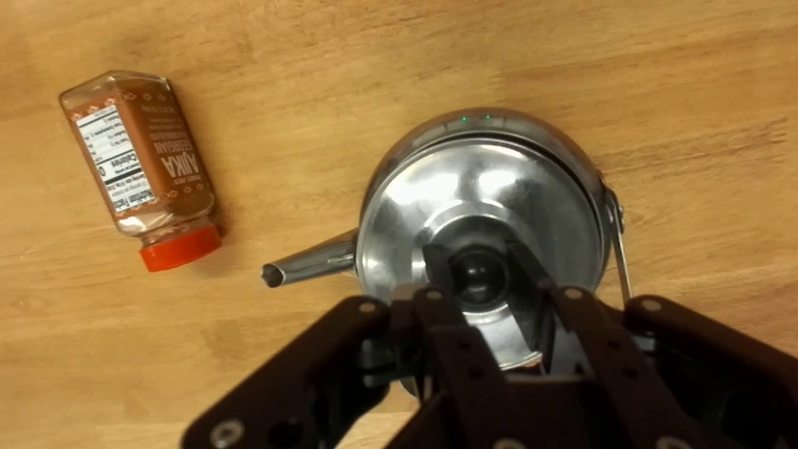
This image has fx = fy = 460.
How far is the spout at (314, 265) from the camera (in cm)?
22.3
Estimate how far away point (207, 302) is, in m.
0.308
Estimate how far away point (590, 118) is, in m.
0.237
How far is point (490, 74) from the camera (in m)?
0.241
